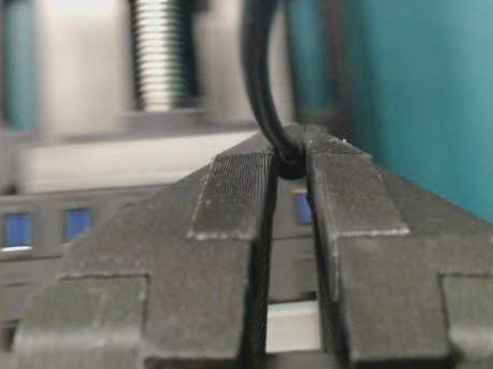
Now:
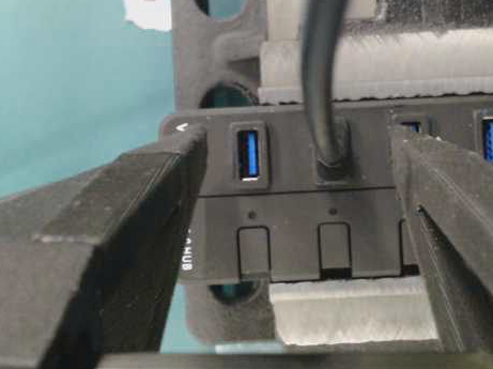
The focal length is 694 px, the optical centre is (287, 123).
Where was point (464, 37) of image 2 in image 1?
[173, 143]
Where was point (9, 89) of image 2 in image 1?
out of view
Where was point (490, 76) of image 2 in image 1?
[192, 170]
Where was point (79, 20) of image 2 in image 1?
out of view
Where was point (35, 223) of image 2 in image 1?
on the gripper
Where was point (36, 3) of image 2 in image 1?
out of view
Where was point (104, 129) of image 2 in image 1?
out of view
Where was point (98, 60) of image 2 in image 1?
out of view
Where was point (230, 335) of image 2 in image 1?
out of view
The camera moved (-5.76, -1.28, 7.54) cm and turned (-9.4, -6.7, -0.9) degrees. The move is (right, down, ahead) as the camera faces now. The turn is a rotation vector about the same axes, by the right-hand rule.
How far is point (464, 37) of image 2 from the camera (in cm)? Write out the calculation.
Same point in image 1: (173, 143)
Lens distortion: small
Corrected for the turn = (173, 143) rotated by (9.4, 6.7, 0.9) degrees = (255, 28)
Parallax in x = 255 − 464 = -209 px
Pixels from centre = 255 − 287 = -32 px
Depth = (focal length × move right − pixels from centre × move ahead) / parallax = (694 × (-5.76) − (-32) × 7.54) / (-209) = (-3997.44 − (-241.28)) / (-209) = -3756.16 / (-209) = 18.0 cm
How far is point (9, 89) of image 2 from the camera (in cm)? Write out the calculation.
Same point in image 1: out of view, so can't triangulate
Depth ≈ 23.9 cm
